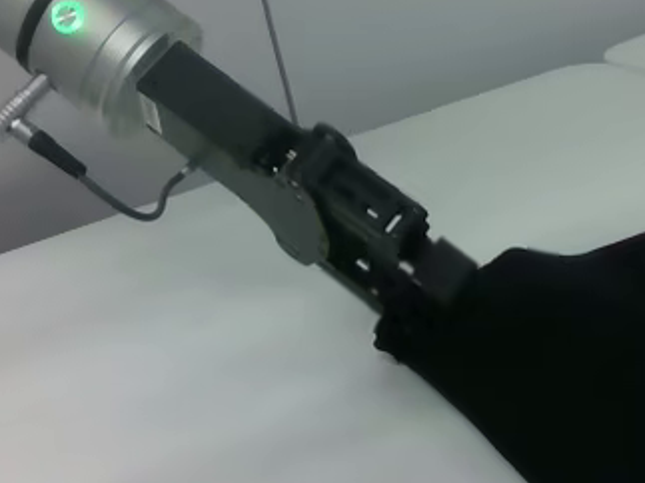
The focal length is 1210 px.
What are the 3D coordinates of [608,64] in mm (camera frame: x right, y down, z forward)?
(201, -124, 840)

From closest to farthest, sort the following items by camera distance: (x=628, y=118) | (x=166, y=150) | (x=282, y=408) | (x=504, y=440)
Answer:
(x=504, y=440) → (x=282, y=408) → (x=628, y=118) → (x=166, y=150)

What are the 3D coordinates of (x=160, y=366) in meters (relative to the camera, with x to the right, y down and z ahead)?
(-0.074, 0.057, 0.563)

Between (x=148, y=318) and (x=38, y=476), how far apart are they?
13.5 centimetres

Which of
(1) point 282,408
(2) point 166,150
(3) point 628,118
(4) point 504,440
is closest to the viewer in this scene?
(4) point 504,440

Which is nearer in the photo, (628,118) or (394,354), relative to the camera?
(394,354)

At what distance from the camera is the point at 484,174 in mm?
695

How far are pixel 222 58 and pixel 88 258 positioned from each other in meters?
0.20

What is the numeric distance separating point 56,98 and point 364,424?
1.434 feet

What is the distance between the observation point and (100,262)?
2.348ft

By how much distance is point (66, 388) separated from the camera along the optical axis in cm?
56.6

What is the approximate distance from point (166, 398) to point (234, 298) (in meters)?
0.10

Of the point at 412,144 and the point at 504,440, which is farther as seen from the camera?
the point at 412,144

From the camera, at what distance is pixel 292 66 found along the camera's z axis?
86.1 cm

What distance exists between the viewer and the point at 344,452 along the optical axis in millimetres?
456

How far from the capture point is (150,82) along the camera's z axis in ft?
1.57

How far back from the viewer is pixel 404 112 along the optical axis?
89.6cm

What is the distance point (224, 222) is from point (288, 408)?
24.9cm

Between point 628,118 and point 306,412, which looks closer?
point 306,412

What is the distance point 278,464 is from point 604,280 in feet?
0.53

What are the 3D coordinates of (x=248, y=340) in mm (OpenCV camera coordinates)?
(-34, 46, 567)

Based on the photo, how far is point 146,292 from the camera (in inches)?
25.64

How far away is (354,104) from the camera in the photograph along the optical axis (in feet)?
2.90
